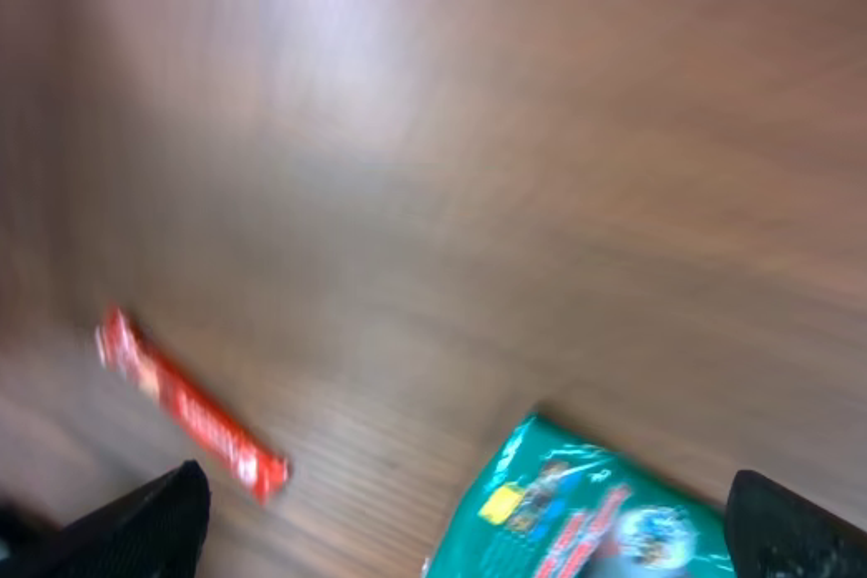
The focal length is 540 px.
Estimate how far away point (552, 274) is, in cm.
26.0
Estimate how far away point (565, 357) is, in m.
0.27
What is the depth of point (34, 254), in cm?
37.1
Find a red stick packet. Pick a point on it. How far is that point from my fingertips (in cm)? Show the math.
Where the fingertips would meet: at (465, 495), depth ≈ 9.5 cm
Red stick packet: at (130, 356), depth ≈ 35.6 cm
Ahead = object depth - fingertip depth = 35.6 - 9.5 = 26.1 cm
Right of the fingertips ≈ -22.3 cm
Down from the fingertips ≈ 0.4 cm
Distance = √(ahead² + right² + down²) = √(26.1² + (-22.3)² + 0.4²) = 34.3 cm
